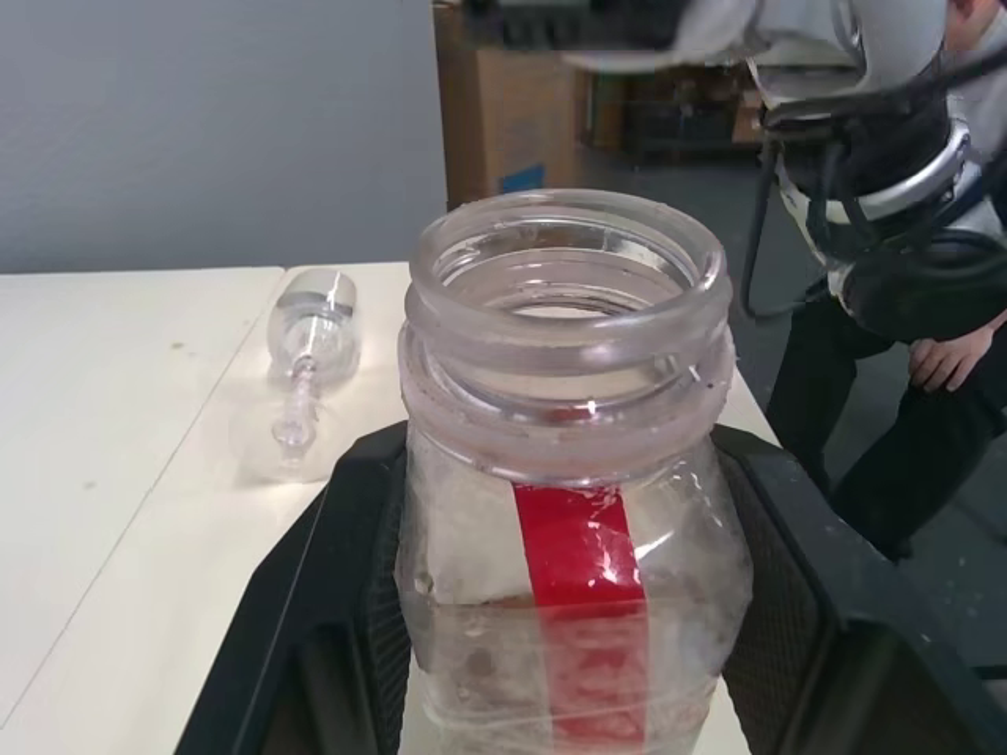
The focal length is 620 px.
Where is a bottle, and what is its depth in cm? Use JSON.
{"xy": [575, 570], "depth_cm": 6.5}
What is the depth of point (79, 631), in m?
0.298
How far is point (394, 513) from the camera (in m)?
0.073
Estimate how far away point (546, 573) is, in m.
0.066
